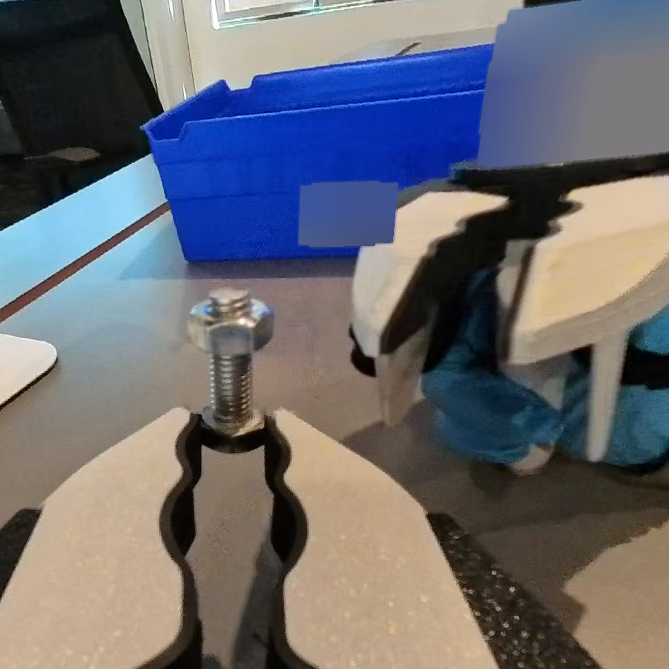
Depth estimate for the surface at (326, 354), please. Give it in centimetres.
From the lens, the surface at (326, 354) is about 33.4 cm away.
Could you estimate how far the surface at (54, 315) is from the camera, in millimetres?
The surface at (54, 315) sits 398 mm from the camera.
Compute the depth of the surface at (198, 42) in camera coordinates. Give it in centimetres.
The surface at (198, 42) is at a depth of 429.0 cm.
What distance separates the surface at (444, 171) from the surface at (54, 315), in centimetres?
The estimated distance from the surface at (54, 315) to the surface at (444, 171) is 28.8 cm.
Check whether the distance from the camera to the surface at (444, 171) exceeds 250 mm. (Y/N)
Y
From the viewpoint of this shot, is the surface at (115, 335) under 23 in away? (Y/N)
Y
